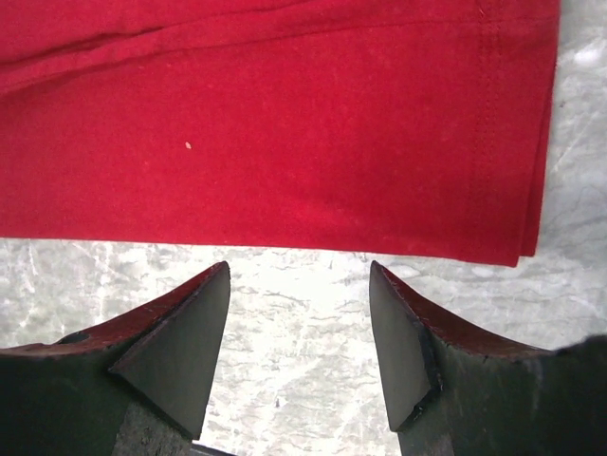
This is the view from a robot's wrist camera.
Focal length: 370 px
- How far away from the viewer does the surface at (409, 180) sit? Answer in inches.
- Around 7.1 in.
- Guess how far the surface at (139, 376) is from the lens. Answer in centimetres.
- The camera is 7.3 cm from the surface at (139, 376).
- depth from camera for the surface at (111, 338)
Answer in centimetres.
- Its depth is about 7.4 cm.
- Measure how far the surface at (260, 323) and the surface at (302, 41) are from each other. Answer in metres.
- roughly 0.171 m
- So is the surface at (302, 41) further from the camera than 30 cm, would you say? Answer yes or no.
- No
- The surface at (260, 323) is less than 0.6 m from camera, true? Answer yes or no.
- Yes
